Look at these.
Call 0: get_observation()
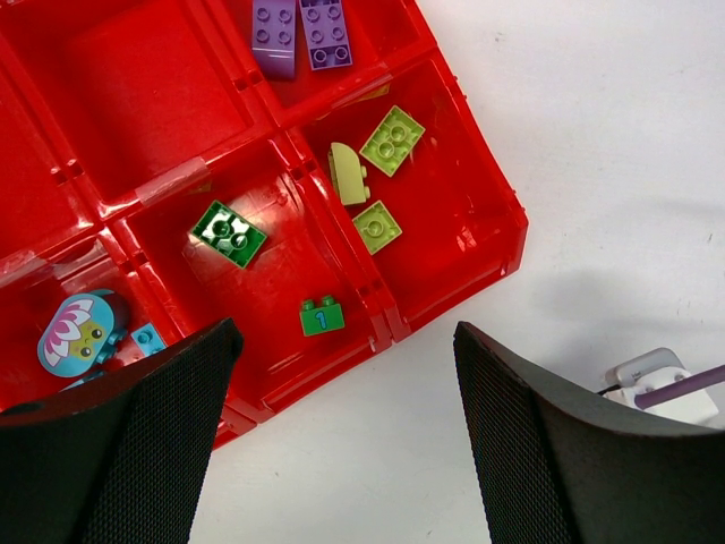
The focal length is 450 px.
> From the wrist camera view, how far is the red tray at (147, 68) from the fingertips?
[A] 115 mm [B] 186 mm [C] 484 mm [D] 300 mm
D
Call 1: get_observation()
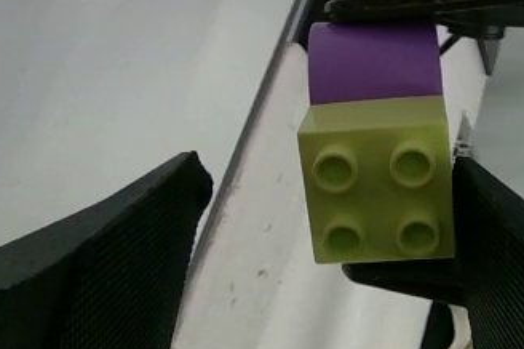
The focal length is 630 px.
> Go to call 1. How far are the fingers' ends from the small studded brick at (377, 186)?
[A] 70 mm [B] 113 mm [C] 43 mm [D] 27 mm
D
